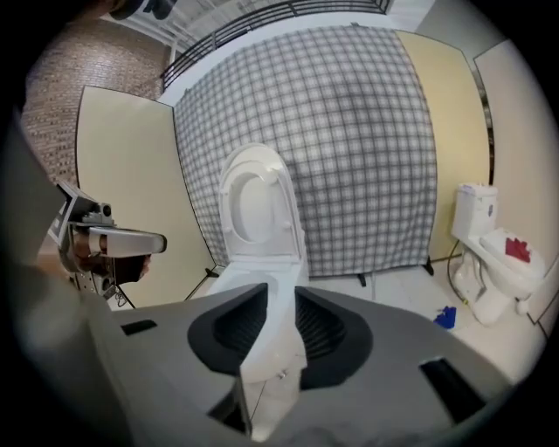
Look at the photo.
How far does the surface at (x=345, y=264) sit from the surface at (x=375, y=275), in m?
0.266

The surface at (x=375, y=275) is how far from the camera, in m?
0.807

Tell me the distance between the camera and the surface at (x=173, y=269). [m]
0.894

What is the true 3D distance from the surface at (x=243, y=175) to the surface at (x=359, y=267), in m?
0.916

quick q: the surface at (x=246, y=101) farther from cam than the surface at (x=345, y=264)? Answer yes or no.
no

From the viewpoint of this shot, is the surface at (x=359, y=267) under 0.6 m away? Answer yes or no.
no

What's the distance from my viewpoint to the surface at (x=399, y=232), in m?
0.651

